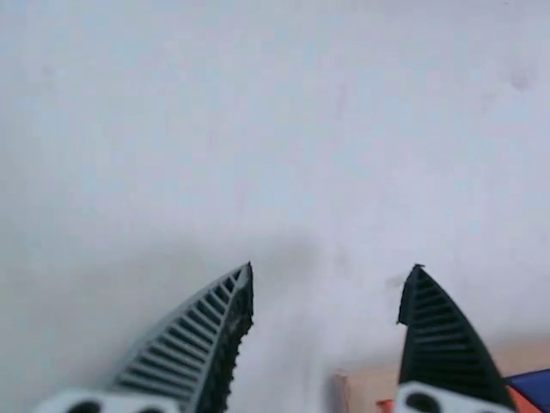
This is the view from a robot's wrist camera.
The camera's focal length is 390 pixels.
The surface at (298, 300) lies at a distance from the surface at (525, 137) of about 13.8 cm.
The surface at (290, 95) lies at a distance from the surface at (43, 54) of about 9.9 cm.
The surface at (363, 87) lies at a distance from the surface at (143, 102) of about 9.6 cm.
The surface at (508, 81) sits 19.5 cm from the camera.
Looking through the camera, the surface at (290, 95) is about 16.8 cm away.
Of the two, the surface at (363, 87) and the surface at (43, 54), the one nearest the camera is the surface at (43, 54).
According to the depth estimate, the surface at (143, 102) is 15.3 cm from the camera.
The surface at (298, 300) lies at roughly 14.4 cm from the camera.
